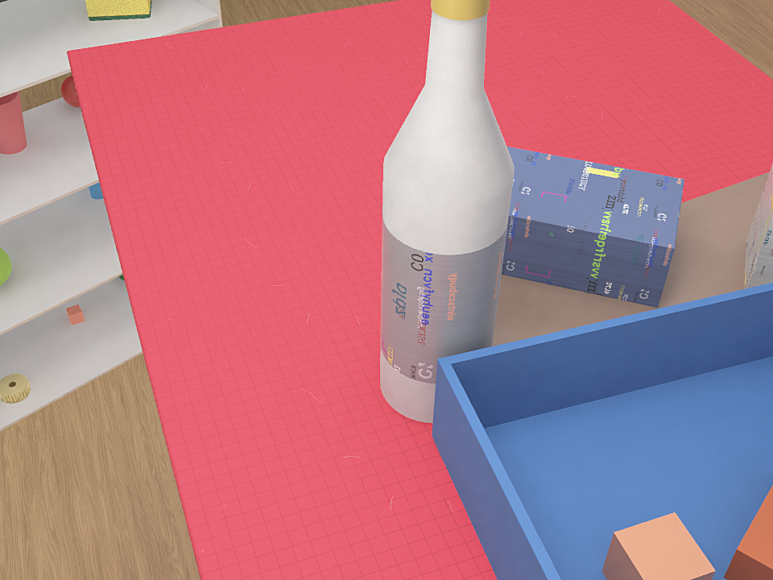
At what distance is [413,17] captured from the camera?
43.40 inches

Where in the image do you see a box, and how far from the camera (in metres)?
(591, 226), 0.717 metres

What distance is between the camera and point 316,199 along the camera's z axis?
842 millimetres

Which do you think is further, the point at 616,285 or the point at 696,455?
the point at 616,285

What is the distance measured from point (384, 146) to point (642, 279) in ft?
0.96

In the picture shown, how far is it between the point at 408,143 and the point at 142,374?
1.41 m

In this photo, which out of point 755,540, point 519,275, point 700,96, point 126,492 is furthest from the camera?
point 126,492

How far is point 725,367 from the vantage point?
0.69 meters

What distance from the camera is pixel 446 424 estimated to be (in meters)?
0.60

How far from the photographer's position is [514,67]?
1.02 meters

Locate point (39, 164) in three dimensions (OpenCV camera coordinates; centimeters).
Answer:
(-58.7, -21.2, 161.7)

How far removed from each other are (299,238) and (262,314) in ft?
0.31

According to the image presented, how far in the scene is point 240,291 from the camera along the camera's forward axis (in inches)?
29.58

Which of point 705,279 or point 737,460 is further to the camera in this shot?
point 705,279

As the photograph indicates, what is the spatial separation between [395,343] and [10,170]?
1.20 m

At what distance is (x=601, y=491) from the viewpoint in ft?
2.00

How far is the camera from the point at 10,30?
1.53 metres

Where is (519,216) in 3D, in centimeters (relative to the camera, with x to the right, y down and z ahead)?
(10.1, -5.6, 72.5)
